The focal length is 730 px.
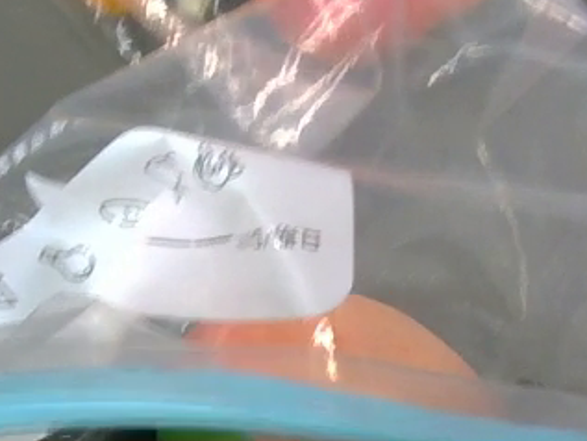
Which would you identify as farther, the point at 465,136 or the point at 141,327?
the point at 465,136

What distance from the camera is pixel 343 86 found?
19.3 centimetres

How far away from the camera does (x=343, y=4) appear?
193 millimetres

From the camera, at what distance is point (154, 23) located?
219mm

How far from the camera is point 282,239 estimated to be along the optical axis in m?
0.133

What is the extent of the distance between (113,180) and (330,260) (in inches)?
1.61

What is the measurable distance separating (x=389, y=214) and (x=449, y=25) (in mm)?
57

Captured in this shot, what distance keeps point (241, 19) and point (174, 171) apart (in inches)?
3.16

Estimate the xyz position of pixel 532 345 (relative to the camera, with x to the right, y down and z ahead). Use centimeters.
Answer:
(6.3, 3.3, 18.5)

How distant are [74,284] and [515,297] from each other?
0.118m

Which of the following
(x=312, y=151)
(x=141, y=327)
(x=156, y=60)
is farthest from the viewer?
(x=156, y=60)

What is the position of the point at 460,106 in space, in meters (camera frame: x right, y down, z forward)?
(0.048, -0.032, 0.208)

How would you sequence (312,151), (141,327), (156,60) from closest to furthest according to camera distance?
(141,327) → (312,151) → (156,60)

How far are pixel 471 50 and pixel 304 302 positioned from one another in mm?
115

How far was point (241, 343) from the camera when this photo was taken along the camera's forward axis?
0.121 metres

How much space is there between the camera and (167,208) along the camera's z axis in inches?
5.09

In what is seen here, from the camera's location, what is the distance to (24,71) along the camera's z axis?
0.869 feet

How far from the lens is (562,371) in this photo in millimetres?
182

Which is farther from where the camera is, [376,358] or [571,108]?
[571,108]

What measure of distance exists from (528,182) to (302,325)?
110mm

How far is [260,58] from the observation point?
19.4 cm

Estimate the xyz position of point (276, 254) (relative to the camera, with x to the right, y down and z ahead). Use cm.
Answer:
(-0.3, 0.6, 13.1)

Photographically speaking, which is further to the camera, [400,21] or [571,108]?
[571,108]
